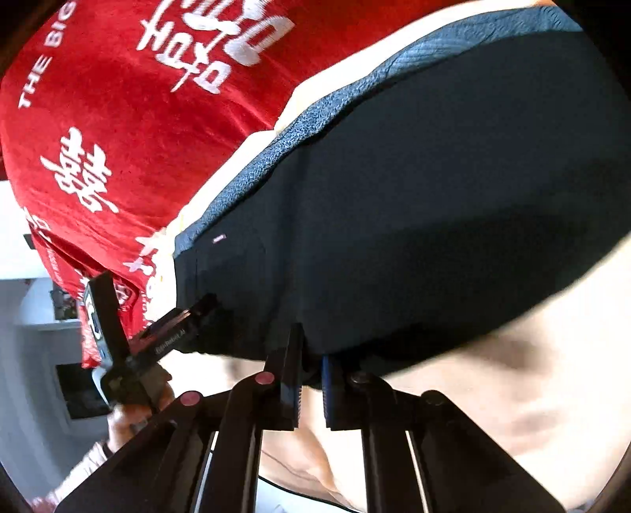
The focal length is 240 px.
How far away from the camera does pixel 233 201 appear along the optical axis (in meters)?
0.262

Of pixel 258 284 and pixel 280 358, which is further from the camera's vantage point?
pixel 258 284

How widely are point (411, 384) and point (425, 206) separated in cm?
10.8

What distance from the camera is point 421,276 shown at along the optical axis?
0.423ft

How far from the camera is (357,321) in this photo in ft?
0.496

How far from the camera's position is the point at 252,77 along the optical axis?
0.189 m

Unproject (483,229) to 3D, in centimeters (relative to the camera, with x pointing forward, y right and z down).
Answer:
(10.3, 9.2, -2.1)

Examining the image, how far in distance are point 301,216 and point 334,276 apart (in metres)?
0.057

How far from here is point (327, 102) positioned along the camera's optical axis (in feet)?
0.547

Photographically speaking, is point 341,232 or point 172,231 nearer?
point 341,232

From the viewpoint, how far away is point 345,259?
161 millimetres

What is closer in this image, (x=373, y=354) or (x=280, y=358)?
(x=280, y=358)

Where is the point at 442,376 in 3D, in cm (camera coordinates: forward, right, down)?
(11.9, 7.9, 6.4)

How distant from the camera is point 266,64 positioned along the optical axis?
0.176 meters

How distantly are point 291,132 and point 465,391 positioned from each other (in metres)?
0.238

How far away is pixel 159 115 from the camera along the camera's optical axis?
21.7cm

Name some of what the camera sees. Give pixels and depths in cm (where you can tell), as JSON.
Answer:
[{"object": "red cloth", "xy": [138, 138], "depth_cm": 23.9}, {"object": "cream cloth", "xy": [532, 374]}, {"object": "waistband", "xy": [315, 118], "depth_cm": 17.7}, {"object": "pants", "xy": [434, 197], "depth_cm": 12.0}]

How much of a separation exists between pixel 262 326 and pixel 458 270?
0.177 m
